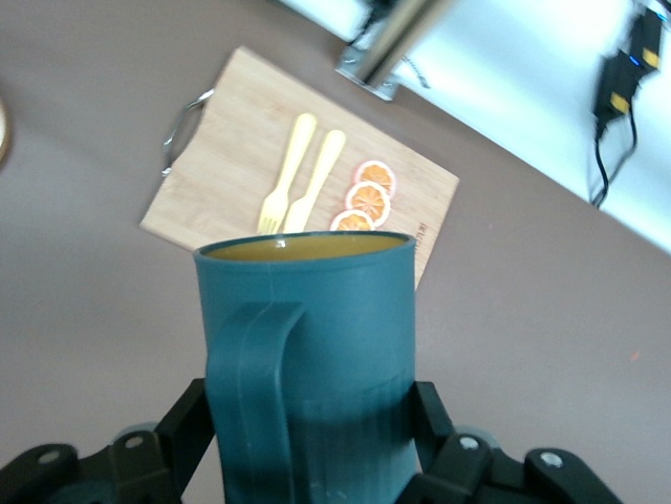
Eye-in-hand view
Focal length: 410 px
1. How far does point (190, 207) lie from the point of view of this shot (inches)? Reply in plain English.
The depth of point (190, 207) is 18 inches.
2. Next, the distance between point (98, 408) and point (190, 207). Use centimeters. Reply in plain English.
Point (98, 408) and point (190, 207) are 23 centimeters apart.
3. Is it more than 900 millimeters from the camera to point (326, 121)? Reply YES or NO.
NO.
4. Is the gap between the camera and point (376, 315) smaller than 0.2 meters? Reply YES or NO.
YES.
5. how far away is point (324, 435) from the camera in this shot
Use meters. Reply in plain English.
Point (324, 435) lies at roughly 0.12 meters from the camera.
